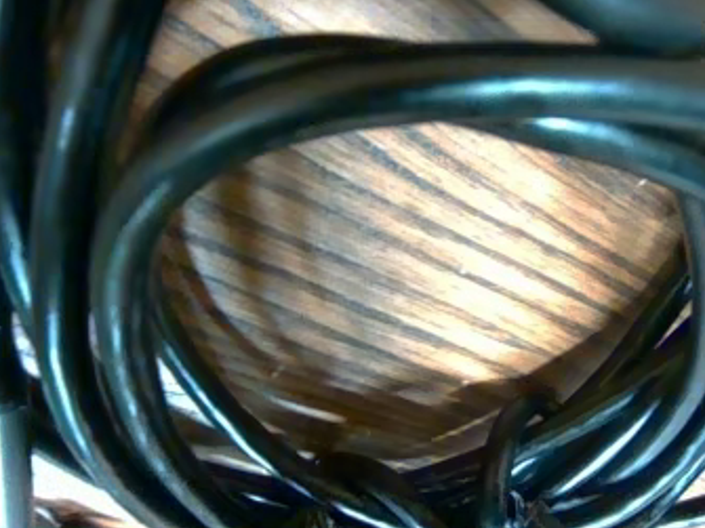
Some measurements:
what depth is point (x=158, y=184) at
(in centimeters) No need to be exact.
6

At what distance from the camera does point (x=331, y=495) appear, in centimeters? No need to be exact.
10

Tell me the distance between the camera and point (x=137, y=123). (in centimeters) No need to be exact.
8

In terms of depth, which comes first from the camera: point (x=676, y=45) or point (x=552, y=392)?
point (x=676, y=45)

Q: distance between point (x=137, y=123) and point (x=676, y=45), in centimeters? No need to be exact.
5

In terms of distance from the camera, does point (x=142, y=144) exceed point (x=379, y=489)?
No

